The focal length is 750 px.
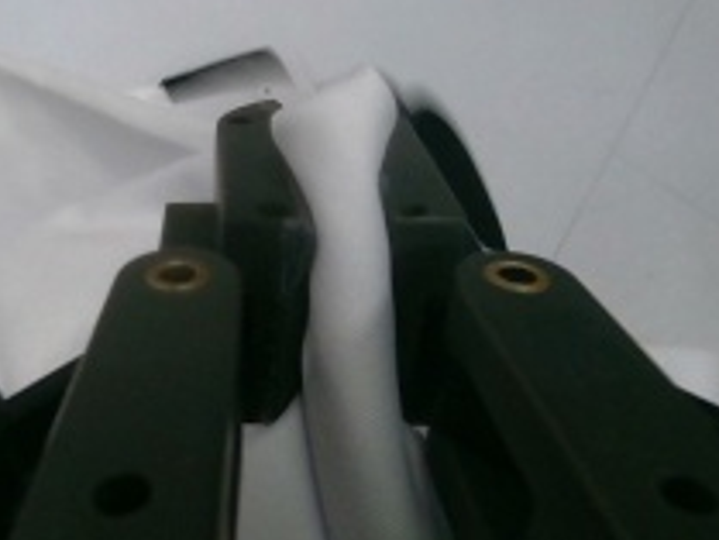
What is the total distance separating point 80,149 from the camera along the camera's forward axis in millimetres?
209

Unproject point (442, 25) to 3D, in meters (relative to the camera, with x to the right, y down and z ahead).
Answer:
(0.029, -0.089, 0.274)

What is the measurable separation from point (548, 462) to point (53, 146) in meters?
0.186

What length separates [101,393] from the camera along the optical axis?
6.2 centimetres

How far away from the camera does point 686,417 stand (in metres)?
0.067

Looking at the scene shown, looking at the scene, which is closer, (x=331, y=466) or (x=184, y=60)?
(x=331, y=466)

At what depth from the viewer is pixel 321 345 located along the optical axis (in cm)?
8.9

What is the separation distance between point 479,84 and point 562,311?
20.3 cm

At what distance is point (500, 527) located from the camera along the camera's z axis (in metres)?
0.075

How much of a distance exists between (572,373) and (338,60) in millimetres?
205

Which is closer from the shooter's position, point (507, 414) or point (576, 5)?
point (507, 414)

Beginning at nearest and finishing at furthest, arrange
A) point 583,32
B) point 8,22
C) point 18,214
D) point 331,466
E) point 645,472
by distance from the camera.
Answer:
point 645,472 < point 331,466 < point 18,214 < point 8,22 < point 583,32

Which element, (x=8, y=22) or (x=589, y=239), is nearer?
(x=8, y=22)

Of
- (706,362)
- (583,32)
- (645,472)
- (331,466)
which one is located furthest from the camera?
(583,32)

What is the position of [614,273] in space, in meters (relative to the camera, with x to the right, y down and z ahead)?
(0.081, 0.001, 0.256)

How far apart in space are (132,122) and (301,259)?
143 millimetres

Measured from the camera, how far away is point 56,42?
23.0 centimetres

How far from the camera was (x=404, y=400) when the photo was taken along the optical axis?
0.092 m

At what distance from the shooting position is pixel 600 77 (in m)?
0.286

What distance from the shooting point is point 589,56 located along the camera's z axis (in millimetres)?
288

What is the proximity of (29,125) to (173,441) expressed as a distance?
182 mm

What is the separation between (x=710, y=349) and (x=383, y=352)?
7.82 inches

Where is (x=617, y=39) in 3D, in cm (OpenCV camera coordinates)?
(9.7, -8.8, 29.5)
